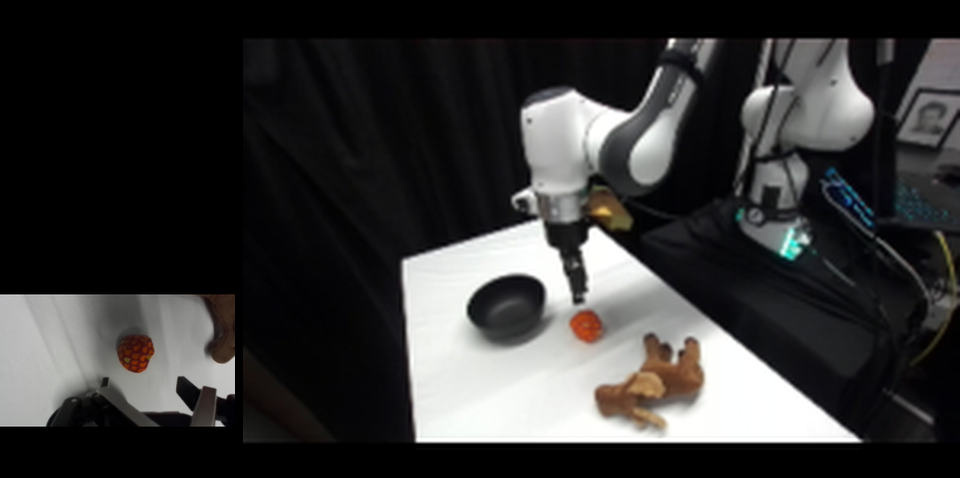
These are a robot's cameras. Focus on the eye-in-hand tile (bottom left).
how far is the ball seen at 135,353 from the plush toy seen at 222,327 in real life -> 0.170 m.
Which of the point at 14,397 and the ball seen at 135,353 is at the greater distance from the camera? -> The point at 14,397.
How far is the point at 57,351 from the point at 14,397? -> 0.153 m.
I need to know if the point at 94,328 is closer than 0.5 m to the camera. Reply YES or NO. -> YES.
